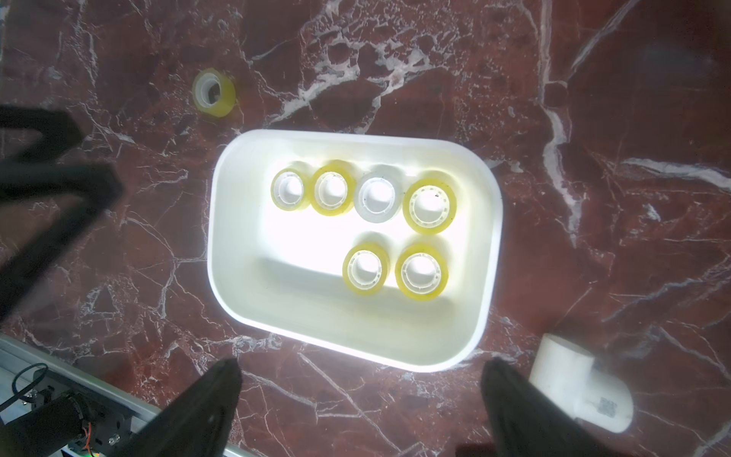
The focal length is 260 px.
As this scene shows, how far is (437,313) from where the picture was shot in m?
0.251

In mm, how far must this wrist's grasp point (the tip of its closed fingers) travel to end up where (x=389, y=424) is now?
235

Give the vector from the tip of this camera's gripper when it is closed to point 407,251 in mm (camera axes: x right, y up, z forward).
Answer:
(45, 27, 147)

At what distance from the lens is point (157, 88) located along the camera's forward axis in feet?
1.094

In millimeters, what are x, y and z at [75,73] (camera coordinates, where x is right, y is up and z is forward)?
(-409, 204, 370)

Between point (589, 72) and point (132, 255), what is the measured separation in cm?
55.3

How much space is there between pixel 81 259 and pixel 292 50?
426mm

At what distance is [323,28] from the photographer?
0.272 metres

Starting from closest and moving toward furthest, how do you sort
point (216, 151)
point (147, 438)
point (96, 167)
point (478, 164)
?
point (147, 438) < point (96, 167) < point (478, 164) < point (216, 151)

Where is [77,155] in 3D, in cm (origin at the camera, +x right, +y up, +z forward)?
(-41.4, 9.5, 37.7)

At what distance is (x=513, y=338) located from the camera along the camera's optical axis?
0.786 ft

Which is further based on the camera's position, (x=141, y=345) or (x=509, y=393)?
(x=141, y=345)

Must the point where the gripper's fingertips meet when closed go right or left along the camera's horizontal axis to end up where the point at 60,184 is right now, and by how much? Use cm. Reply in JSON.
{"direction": "left", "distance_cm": 12.0}

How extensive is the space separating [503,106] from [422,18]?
0.111 meters

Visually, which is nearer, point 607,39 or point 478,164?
point 478,164

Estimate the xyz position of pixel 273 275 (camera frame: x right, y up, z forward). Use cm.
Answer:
(-9.6, -5.4, 29.1)

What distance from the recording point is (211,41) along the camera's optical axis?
1.013 ft

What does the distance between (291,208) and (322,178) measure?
4.5cm

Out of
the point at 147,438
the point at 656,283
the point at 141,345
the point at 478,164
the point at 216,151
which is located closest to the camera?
the point at 147,438

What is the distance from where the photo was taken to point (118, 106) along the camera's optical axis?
1.155 feet

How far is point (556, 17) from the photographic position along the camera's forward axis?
21.9 centimetres

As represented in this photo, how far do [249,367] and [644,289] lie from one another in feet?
1.319

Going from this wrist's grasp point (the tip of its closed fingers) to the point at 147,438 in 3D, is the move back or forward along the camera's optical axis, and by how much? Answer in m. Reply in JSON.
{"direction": "back", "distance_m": 0.034}

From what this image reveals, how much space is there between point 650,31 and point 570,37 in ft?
0.178

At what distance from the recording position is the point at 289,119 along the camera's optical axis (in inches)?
11.33

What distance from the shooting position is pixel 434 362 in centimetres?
19.9
